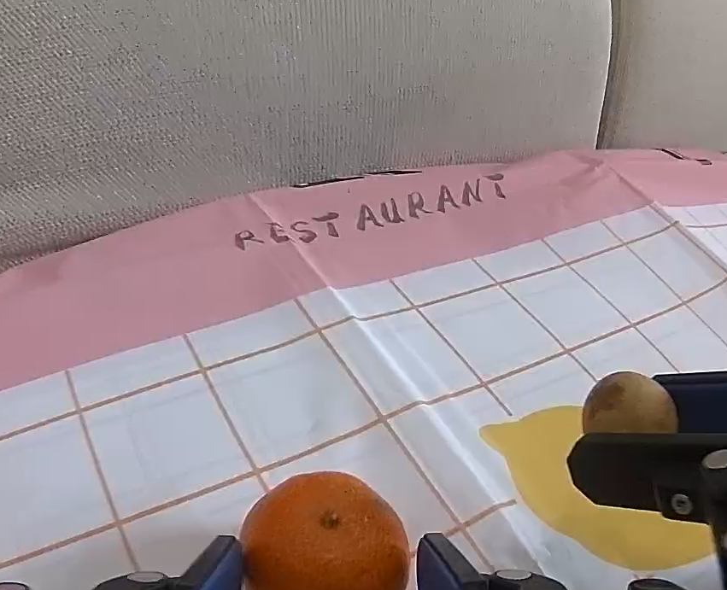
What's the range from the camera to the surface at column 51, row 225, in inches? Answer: 12.0 inches
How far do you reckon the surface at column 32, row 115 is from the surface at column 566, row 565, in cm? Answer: 30.6 centimetres
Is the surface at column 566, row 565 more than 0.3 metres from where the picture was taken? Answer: No
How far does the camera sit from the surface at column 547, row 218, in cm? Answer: 34.9 centimetres
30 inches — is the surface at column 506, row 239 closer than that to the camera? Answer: Yes
